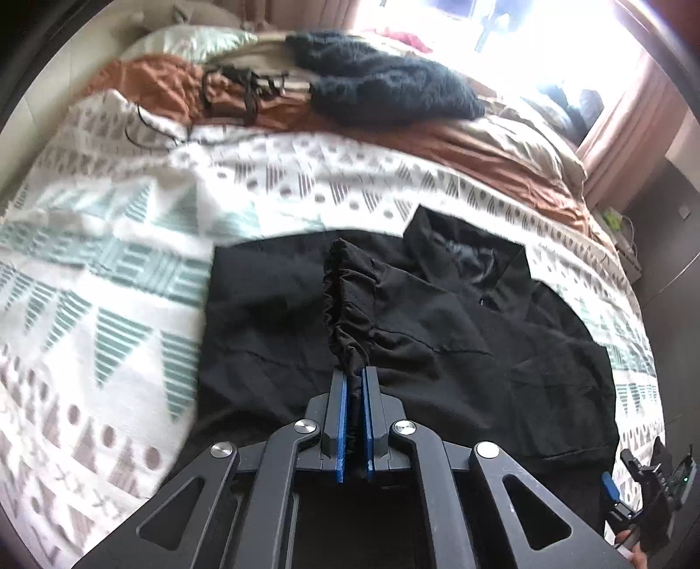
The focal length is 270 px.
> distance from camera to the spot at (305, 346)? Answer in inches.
Around 8 in.
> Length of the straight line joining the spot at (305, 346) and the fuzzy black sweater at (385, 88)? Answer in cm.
approx 50 cm
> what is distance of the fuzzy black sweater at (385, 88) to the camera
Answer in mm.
Looks like 392 mm.
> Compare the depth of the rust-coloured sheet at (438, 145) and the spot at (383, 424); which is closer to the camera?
Pretty sure it's the spot at (383, 424).
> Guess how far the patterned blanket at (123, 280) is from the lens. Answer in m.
The patterned blanket at (123, 280) sits about 0.20 m away.
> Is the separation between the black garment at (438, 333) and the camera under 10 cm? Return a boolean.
false
